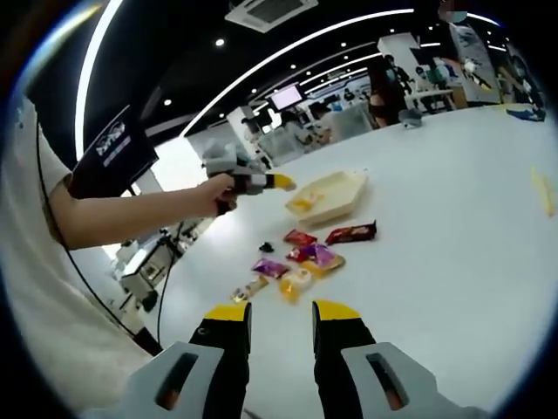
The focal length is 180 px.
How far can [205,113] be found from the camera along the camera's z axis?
13.531 feet

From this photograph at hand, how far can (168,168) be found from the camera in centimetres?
405.3

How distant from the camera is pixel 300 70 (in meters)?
4.12

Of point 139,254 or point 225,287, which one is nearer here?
point 225,287

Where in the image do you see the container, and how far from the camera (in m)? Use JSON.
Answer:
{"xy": [336, 194], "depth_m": 0.457}

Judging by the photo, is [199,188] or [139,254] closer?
[199,188]

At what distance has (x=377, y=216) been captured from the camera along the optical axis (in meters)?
0.31

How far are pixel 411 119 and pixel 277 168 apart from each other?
88.1cm

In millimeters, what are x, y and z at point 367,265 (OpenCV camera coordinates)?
(120, 70, 235)

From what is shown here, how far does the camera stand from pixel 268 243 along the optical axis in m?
0.42

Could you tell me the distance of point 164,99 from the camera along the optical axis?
2.63 m

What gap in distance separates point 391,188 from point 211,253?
1.780ft

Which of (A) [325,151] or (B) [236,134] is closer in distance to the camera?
(A) [325,151]

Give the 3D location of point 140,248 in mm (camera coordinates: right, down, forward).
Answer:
(-872, 199, 885)

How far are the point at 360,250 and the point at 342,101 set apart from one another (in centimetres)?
597.1

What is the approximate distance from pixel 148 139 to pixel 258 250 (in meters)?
0.75

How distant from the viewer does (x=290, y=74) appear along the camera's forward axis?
423.1 centimetres

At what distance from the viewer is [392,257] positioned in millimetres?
219
